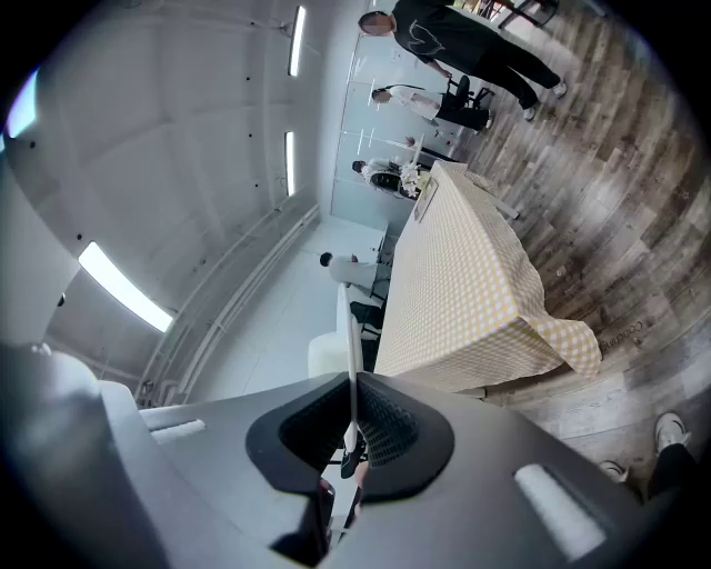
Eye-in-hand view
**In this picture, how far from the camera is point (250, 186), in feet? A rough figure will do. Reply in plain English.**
Point (250, 186) sits about 10 ft away.

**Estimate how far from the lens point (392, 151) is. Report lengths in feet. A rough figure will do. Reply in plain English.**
Roughly 9 ft from the viewpoint.

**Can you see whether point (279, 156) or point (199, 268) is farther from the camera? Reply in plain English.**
My answer is point (279, 156).

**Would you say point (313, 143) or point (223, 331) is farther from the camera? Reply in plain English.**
It would be point (313, 143).

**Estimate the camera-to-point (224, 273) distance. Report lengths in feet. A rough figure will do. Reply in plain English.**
It's about 9 ft away.

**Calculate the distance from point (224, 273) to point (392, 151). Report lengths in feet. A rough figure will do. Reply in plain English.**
roughly 13 ft

